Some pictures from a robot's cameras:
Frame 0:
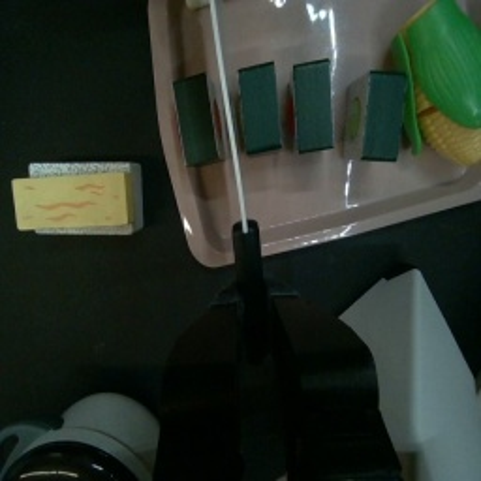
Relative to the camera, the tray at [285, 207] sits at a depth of 21.9 centimeters.
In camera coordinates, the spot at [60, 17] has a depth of 22.2 centimeters.
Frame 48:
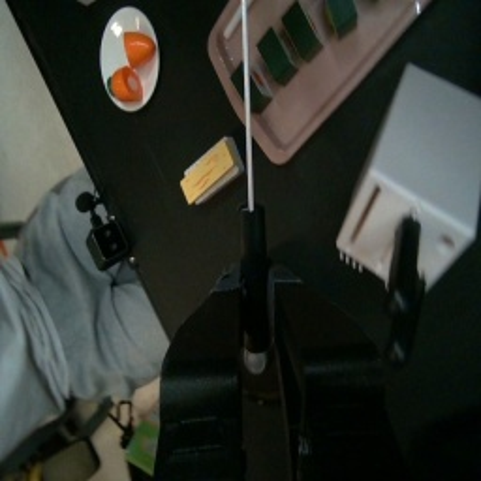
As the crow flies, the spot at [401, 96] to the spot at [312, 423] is 24.3 centimeters.
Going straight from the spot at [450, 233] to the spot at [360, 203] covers 6.1 centimeters.
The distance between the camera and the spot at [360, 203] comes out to 22.8 centimeters.
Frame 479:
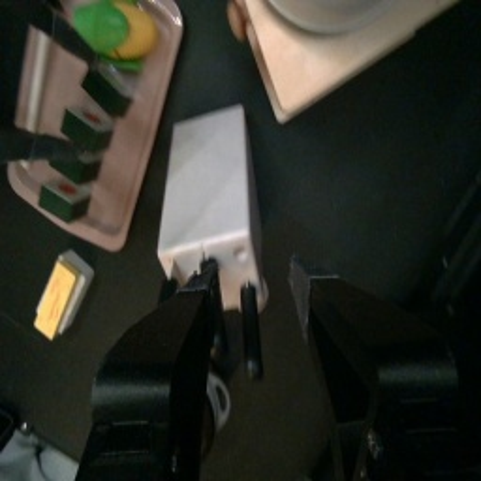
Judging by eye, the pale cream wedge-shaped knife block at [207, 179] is 24.2 centimeters from the camera.
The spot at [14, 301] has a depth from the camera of 39.3 centimeters.
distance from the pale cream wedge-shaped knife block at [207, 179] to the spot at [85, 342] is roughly 27.5 centimeters
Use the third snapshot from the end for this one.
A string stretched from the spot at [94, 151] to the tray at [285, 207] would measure 15.0 centimeters.
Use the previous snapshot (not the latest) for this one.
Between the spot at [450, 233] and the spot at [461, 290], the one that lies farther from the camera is the spot at [461, 290].
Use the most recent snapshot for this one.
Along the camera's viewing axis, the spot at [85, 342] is 39.3 centimeters out.
